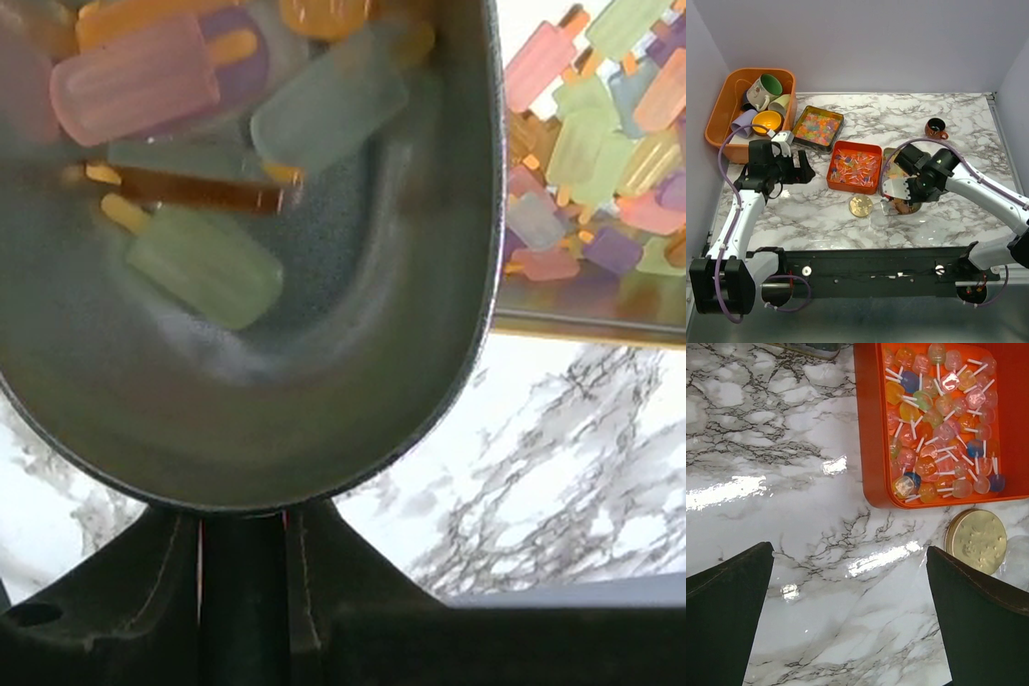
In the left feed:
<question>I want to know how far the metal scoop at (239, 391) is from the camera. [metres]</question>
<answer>About 0.122 m</answer>
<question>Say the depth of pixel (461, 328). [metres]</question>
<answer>About 0.102 m</answer>
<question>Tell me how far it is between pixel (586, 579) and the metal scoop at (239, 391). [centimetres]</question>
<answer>About 52.4 cm</answer>
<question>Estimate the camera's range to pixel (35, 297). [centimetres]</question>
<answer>About 11.2 cm</answer>
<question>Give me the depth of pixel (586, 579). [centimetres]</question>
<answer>About 57.0 cm</answer>
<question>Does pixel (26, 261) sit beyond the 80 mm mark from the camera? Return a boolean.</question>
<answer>True</answer>
